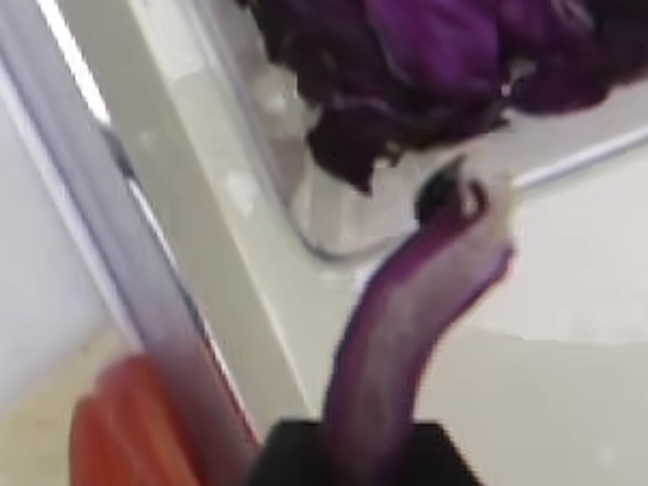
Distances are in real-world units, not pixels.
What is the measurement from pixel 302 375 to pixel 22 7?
9.8 centimetres

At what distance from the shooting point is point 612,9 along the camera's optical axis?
0.19 metres

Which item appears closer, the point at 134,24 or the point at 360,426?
the point at 360,426

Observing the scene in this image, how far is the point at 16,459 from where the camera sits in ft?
0.80

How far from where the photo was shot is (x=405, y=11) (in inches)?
7.52

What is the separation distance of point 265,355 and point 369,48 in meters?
0.07

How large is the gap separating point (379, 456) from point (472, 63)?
0.10 metres

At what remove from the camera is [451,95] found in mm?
196

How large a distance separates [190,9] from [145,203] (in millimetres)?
42

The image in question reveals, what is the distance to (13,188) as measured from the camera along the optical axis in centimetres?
22.7

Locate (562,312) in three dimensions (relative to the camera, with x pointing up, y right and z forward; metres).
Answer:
(-0.016, 0.054, 0.236)

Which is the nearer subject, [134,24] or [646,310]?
[134,24]

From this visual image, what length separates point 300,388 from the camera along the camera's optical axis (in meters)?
0.24

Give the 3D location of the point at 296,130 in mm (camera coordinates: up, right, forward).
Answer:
(24, -6, 222)

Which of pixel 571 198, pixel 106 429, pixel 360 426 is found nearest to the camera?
pixel 360 426

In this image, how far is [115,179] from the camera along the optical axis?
22.6cm

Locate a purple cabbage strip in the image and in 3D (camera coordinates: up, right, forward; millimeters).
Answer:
[401,325], at (-8, 8, 107)

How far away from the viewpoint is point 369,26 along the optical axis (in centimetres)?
19.2
